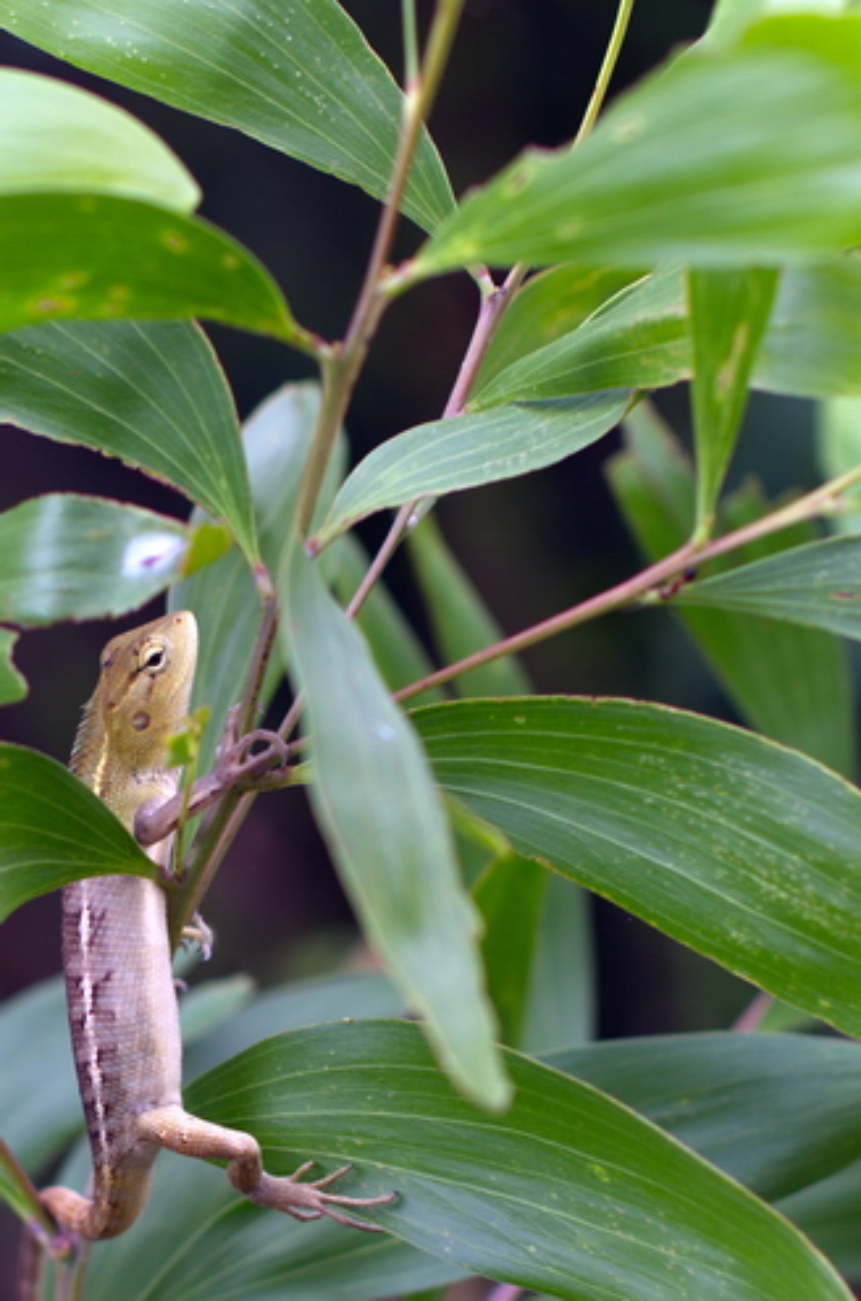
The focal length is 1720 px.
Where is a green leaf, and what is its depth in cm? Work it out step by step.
Position in the image: (389, 832)
Edges: (290, 554), (489, 1105)
Size in the image = sqrt((489 - 290)**2 + (1105 - 554)**2) = 586 px
Actual size ~ 8.0 cm
Distance = focal length * actual size / size in the image = 1720 * 8.0 / 586 = 23.5 cm
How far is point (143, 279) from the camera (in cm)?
25.7
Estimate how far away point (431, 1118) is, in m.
0.309
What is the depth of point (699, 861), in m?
0.293
